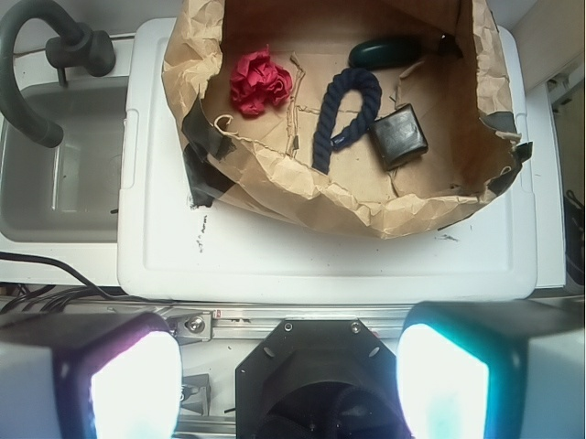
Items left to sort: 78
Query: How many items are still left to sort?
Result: 78 items
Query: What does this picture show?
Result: An overhead view of an open brown paper bag with a crumpled red item, a dark blue rope and two dark objects inside, resting on a white surface next to a sink, with gripper parts along the bottom edge.
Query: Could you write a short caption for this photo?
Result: A torn paper bag holding a few small items sits on a white surface beside a grey sink.
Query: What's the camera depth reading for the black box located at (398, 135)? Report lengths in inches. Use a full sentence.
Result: The camera depth at the black box located at (398, 135) is 11.0 inches.
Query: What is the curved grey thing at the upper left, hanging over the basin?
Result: A faucet
